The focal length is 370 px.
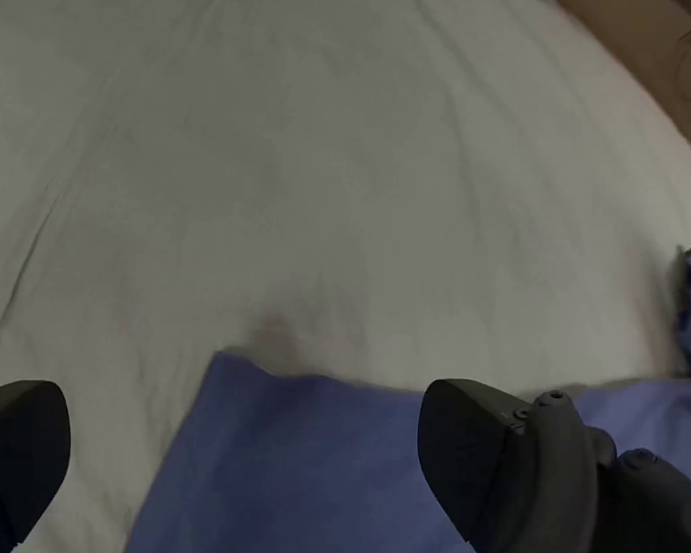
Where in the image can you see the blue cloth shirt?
(296, 487)

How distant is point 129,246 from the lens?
26.9 cm

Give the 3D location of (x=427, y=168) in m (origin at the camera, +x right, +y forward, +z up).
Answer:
(0.094, 0.399, 0.114)

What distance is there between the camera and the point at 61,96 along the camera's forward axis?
0.304 m

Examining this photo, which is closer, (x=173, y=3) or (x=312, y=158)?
(x=312, y=158)

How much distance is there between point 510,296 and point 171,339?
31.6cm

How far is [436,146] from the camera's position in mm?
415

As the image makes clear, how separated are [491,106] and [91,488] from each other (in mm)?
610

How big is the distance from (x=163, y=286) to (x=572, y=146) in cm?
56.3

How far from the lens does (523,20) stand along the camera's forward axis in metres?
0.602

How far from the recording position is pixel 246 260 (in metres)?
0.289

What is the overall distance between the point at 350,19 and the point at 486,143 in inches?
10.95

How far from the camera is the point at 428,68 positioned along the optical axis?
1.536ft

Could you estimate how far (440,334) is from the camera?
335mm

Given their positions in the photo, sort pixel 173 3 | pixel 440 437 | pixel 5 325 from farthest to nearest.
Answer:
pixel 173 3
pixel 5 325
pixel 440 437

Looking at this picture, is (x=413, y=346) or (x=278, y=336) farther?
(x=413, y=346)

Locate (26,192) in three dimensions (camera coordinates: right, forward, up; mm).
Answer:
(-305, 261, 72)

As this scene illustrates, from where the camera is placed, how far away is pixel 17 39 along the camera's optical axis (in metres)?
0.323
